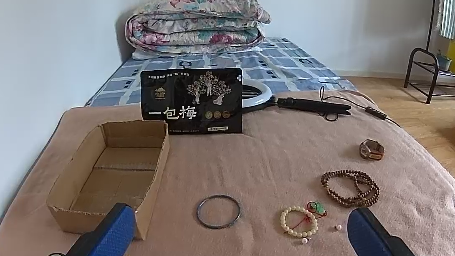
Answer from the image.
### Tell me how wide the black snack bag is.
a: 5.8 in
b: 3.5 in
a

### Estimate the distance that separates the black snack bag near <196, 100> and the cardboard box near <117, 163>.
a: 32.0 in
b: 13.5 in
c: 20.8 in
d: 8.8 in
d

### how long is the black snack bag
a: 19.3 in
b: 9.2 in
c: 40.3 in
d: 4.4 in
b

